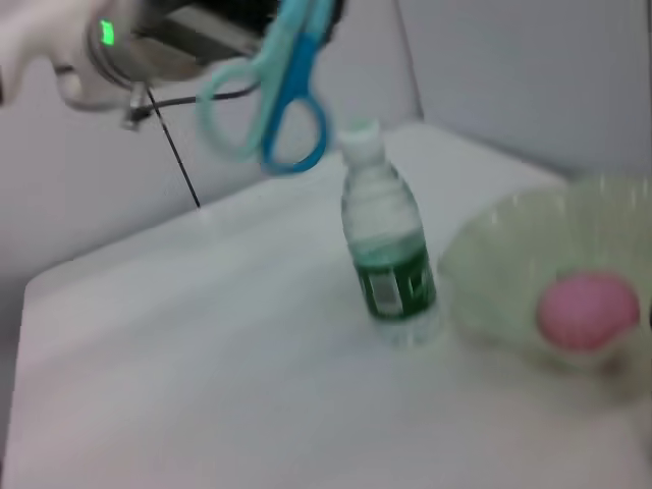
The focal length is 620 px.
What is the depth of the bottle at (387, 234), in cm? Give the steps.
Actual size ≈ 5.8 cm
Opposite edges: (348, 246), (421, 225)
Size in the image = sqrt((421 - 348)^2 + (246 - 225)^2) = 76 px
Distance = focal length * actual size / size in the image = 620 * 5.8 / 76 = 47.3 cm
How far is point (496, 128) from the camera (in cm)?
76.3
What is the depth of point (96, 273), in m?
0.765
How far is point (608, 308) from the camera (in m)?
0.408
